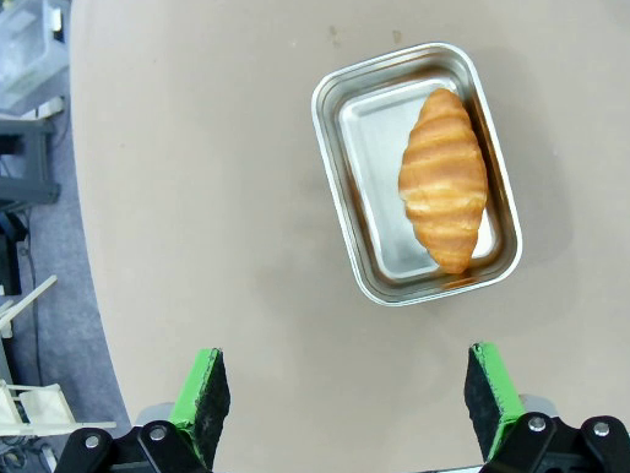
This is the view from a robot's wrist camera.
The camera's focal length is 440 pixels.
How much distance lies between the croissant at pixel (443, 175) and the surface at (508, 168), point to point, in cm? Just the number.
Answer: 7.4
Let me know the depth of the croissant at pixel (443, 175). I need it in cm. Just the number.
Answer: 31.9
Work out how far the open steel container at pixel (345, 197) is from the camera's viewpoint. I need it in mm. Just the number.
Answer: 344
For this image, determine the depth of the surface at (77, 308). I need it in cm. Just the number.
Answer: 157.7
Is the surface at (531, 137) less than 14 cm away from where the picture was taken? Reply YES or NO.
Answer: NO
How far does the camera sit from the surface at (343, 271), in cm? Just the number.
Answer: 39.3
